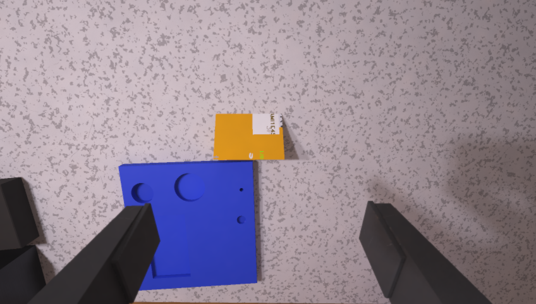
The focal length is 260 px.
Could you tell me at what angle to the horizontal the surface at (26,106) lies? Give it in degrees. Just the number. 0
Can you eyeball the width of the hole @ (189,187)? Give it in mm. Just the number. 37
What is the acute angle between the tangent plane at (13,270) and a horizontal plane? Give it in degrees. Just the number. 90
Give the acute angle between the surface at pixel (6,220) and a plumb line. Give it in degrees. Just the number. 90
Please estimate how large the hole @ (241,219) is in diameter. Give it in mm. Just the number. 12
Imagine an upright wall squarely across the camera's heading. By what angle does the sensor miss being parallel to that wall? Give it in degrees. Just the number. 77
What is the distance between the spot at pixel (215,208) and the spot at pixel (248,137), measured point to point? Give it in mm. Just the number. 102
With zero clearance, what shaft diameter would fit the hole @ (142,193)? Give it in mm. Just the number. 27
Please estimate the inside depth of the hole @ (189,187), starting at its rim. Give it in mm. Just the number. 6
